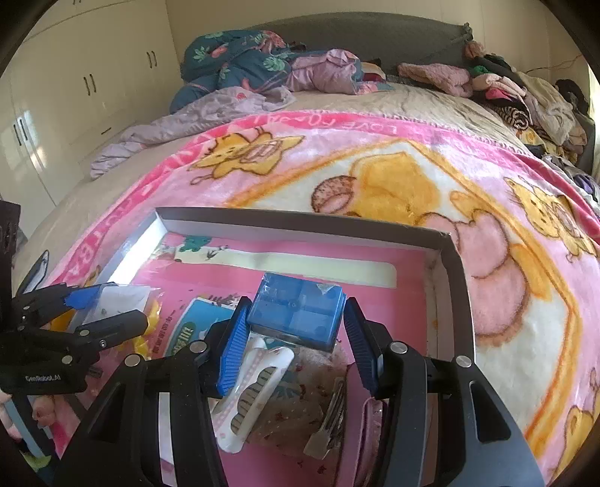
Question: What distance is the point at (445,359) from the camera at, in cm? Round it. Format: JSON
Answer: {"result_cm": 11}

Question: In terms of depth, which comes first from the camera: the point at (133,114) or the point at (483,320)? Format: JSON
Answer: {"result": "point at (483,320)"}

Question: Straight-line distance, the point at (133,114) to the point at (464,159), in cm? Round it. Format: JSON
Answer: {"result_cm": 259}

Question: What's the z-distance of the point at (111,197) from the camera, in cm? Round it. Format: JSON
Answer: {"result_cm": 44}

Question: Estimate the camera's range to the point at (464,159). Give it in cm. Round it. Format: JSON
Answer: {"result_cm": 32}

